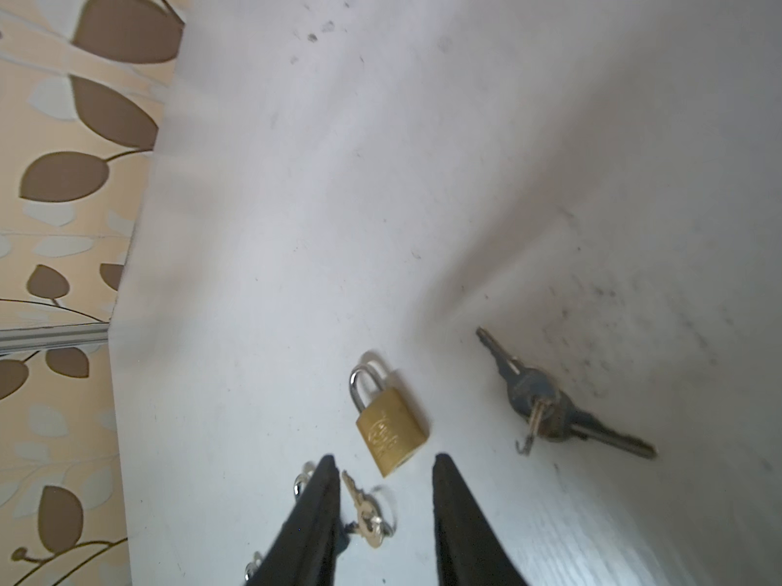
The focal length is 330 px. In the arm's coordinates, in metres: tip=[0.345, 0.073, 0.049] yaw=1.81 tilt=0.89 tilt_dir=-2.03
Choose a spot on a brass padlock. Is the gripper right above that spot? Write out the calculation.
Brass padlock: pixel (389, 428)
Where the gripper would land: (453, 434)
Gap right in the image ~ -0.024 m
Gap up in the image ~ -0.001 m
Image right, in the arm's axes = (cos(yaw), sin(yaw)) = (cos(1.81), sin(1.81)) = (-0.237, 0.972)
Image up, in the arm's axes = (-sin(yaw), cos(yaw)) = (-0.972, -0.237)
Move = gap right * image right + gap up * image up = -0.024 * (-0.237, 0.972) + (-0.001) * (-0.972, -0.237) = (0.007, -0.023) m
Goal = tip + move = (0.345, 0.073) + (0.007, -0.023) = (0.352, 0.050) m
Length of the move = sqrt(0.007**2 + (-0.023)**2) = 0.024 m
Lined up (within 0.02 m)? 0.024 >= 0.02, so no
